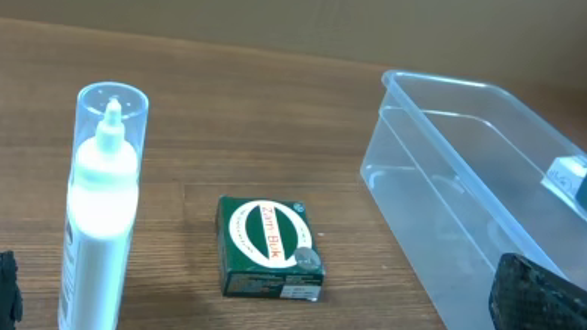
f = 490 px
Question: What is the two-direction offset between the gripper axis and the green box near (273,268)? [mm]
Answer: right by 9 millimetres, down by 150 millimetres

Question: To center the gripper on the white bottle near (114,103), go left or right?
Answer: left

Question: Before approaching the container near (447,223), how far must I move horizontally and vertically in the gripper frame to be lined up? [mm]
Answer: right by 125 millimetres, down by 141 millimetres

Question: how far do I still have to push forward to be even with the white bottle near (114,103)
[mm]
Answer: ~113 millimetres

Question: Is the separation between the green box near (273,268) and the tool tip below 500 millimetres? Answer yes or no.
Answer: yes

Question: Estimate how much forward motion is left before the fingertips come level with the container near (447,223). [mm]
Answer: ~186 millimetres

